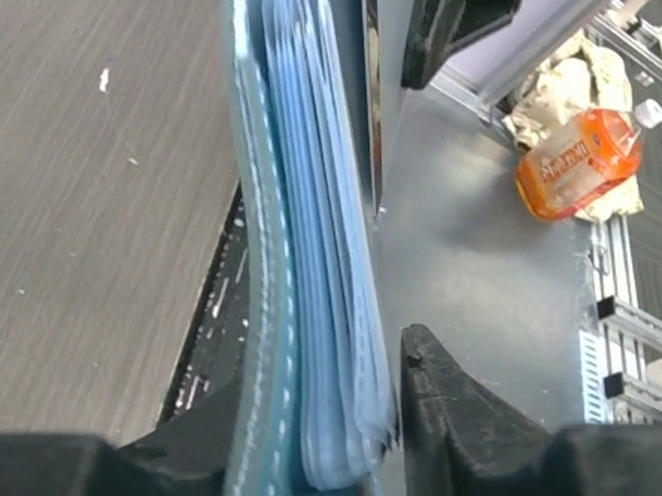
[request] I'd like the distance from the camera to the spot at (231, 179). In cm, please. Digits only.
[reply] 64.3
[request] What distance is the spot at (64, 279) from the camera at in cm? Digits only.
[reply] 51.6
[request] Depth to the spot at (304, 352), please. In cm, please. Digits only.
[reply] 8.2
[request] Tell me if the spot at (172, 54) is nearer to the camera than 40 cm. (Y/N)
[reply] N
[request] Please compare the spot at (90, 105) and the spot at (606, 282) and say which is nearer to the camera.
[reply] spot at (90, 105)
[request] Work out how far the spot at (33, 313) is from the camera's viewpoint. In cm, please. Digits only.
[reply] 49.2
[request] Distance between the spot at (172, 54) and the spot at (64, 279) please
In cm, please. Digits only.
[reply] 28.2
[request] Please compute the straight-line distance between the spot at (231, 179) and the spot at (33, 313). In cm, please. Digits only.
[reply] 22.8
